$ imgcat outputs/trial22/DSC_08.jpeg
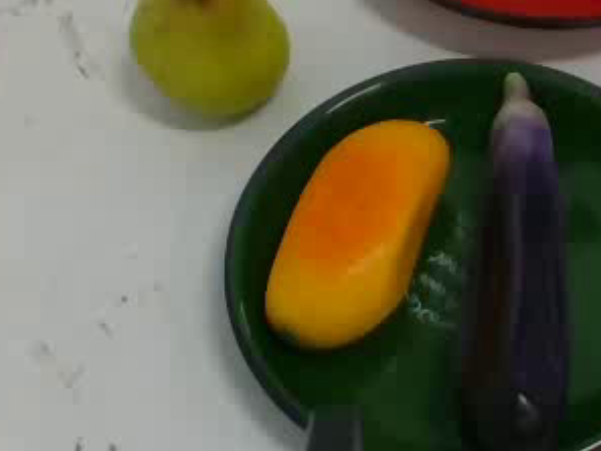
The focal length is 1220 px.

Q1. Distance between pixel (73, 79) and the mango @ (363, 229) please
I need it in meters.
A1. Pixel (73, 79) and the mango @ (363, 229) sit about 0.210 m from each other.

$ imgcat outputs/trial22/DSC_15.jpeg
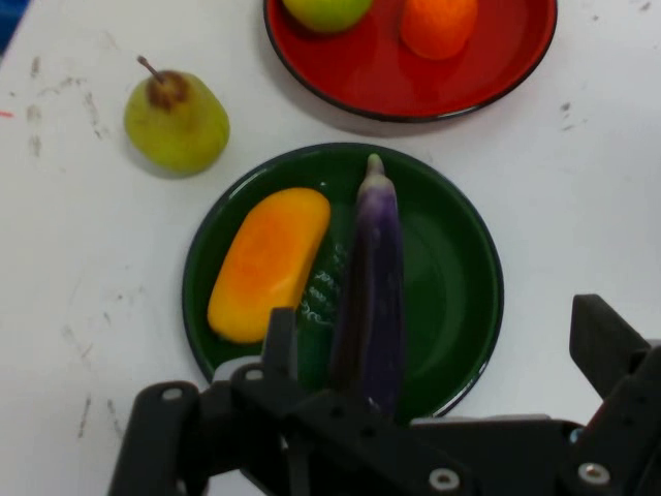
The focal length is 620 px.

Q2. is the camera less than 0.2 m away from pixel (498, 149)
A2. No

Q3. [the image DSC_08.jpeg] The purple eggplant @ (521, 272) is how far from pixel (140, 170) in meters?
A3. Going straight from pixel (140, 170) to the purple eggplant @ (521, 272) covers 0.211 m.

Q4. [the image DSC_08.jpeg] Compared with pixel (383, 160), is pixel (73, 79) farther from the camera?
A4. Yes

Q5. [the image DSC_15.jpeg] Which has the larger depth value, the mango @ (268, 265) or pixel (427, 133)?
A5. In terms of distance to the camera, between the mango @ (268, 265) and pixel (427, 133) the larger belongs to pixel (427, 133).

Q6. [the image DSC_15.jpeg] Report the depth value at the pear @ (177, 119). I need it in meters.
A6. The distance between the lens and the pear @ (177, 119) is 0.443 m.

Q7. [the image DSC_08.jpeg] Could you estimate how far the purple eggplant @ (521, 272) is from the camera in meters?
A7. Looking through the camera, the purple eggplant @ (521, 272) is about 0.518 m away.

